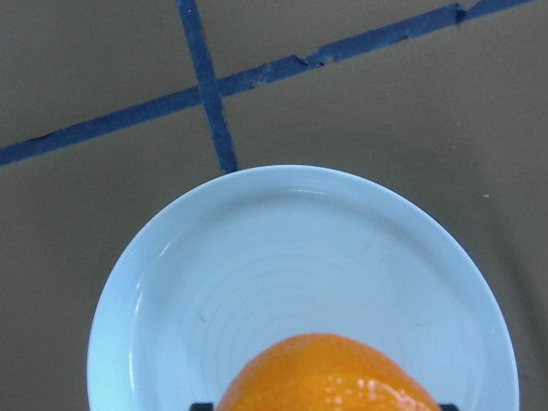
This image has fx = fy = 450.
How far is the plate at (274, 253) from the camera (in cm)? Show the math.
Real span ≈ 17.5 cm
Edge pixels: (104, 288), (489, 288)
Span in pixels = 489 - 104 = 385 px
Depth = focal length × real span / span in pixels = 450 × 17.5 / 385 = 20.5 cm
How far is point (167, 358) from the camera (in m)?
0.224
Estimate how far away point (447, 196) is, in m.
0.208
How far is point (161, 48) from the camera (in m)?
0.236
